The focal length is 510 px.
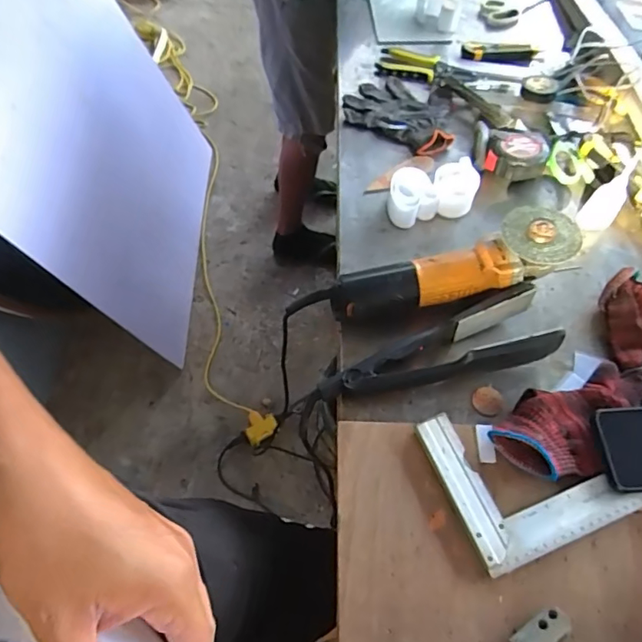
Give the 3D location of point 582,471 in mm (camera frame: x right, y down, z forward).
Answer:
(258, 148, 502)

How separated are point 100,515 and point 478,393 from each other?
0.430 m

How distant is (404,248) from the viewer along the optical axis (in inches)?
27.68

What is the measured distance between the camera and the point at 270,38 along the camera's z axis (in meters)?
1.151

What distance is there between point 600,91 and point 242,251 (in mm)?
1092

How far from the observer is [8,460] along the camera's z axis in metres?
0.240

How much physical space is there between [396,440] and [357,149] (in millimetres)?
479

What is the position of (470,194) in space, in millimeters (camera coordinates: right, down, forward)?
(205, -173, 697)

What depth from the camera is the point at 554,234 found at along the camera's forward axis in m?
0.579

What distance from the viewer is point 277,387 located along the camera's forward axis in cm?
136.4

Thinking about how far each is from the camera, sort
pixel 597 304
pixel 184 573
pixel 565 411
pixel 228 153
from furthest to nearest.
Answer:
pixel 228 153 > pixel 597 304 > pixel 565 411 > pixel 184 573

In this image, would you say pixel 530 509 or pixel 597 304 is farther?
pixel 597 304

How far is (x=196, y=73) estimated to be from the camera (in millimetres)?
2098

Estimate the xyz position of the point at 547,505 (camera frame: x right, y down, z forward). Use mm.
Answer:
(215, 175, 484)

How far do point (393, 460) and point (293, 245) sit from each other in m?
1.135

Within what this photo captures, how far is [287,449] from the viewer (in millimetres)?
1260

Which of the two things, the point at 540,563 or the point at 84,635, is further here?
the point at 540,563

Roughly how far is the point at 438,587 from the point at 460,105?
0.729 meters

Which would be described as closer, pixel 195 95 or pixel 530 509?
pixel 530 509

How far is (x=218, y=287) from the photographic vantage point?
1.545m

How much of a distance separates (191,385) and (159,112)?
833mm

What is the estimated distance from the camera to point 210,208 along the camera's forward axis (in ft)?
5.559

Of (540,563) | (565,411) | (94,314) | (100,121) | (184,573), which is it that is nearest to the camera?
(184,573)
